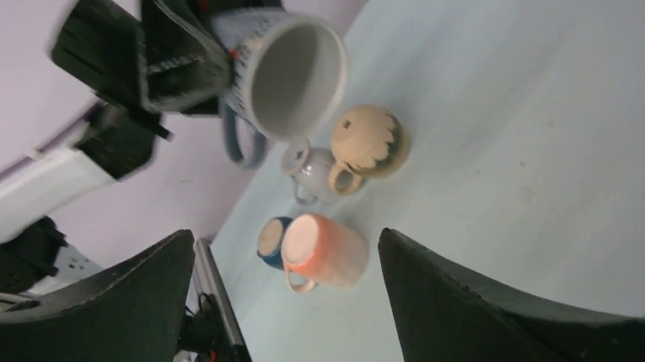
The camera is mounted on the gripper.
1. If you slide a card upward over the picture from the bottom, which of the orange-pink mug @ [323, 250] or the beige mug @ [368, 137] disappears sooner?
the orange-pink mug
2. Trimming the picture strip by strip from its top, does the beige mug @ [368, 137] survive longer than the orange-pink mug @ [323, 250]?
no
